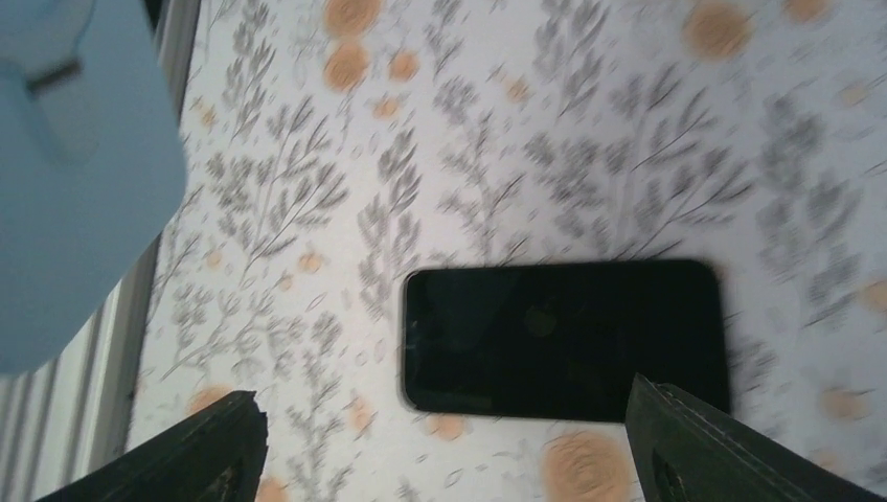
[request] how long is the phone
[reply] 145 millimeters.
[request] the phone broader than 90 millimeters
[reply] No.
[request] Camera-to-phone range?
[reply] 209 millimeters.
[request] Estimate depth: the floral cloth.
[reply] 247 millimeters.
